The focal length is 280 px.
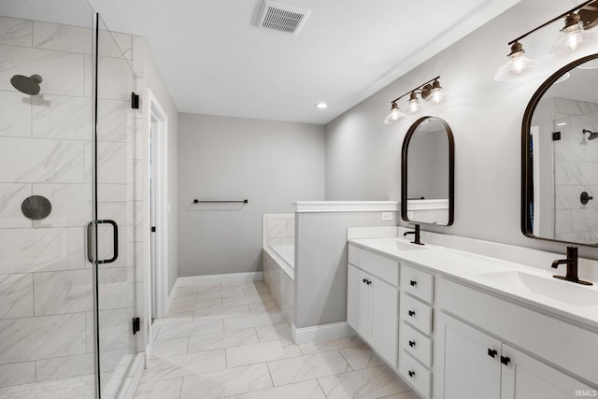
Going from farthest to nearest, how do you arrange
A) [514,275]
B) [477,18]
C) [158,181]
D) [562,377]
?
[158,181] > [477,18] > [514,275] > [562,377]

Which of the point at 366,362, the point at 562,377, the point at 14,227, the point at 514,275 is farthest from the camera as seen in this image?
the point at 366,362

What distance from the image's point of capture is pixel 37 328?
4.45ft

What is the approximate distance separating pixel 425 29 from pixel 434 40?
177mm

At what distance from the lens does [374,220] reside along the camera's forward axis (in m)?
2.55

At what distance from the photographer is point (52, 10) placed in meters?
1.31

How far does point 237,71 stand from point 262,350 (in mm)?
2445

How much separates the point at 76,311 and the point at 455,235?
2405mm

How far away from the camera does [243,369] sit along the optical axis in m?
2.03

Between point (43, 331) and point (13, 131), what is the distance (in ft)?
3.16

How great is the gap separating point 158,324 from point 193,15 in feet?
8.70

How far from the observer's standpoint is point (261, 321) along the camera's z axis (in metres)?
2.79

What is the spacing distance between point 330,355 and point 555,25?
8.23ft

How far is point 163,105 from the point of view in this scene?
278cm

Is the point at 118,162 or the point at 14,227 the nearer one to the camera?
the point at 14,227

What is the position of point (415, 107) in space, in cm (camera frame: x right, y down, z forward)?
(96, -76, 231)

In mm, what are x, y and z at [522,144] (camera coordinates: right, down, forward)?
(1263, -311, 1578)

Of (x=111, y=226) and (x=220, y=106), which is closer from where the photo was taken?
(x=111, y=226)

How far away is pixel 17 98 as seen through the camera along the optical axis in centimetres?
116

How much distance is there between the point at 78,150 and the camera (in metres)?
1.43

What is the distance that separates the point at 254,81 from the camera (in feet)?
9.21

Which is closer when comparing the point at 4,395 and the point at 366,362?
the point at 4,395

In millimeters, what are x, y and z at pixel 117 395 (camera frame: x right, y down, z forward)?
(-1071, 1157, 1648)
